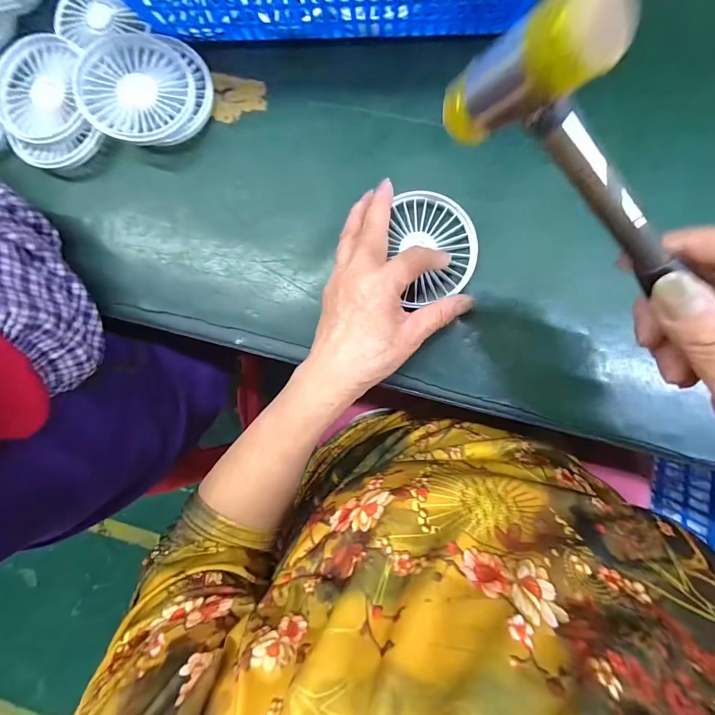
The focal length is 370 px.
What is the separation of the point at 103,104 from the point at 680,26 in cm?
51.8

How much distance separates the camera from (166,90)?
11.99 inches

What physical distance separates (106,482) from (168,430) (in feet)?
0.277

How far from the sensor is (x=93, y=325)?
1.025 ft

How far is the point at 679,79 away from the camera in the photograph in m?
0.366

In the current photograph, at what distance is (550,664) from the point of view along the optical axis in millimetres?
145

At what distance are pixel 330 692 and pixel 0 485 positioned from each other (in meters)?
0.327

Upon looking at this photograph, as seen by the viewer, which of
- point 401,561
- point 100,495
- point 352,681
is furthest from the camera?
point 100,495

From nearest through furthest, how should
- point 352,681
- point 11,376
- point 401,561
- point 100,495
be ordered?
point 352,681, point 401,561, point 11,376, point 100,495

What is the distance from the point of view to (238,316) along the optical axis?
31.5 cm

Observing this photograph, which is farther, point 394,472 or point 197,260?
point 197,260

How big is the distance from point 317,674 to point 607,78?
573mm

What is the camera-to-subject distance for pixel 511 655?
0.473 ft

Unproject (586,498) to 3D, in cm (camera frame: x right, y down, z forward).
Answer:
(14.4, 8.9, 23.1)

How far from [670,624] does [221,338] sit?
0.331 metres

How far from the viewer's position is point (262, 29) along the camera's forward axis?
296 millimetres

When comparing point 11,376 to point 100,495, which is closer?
point 11,376

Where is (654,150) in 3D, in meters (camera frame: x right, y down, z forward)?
(0.332, -0.231, 0.409)

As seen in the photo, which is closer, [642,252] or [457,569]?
[642,252]

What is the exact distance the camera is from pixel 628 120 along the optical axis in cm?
40.7

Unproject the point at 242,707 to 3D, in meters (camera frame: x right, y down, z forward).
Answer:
(-0.046, 0.139, 0.145)

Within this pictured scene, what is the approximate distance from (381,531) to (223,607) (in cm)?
10.4

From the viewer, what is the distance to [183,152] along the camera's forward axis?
0.325 m
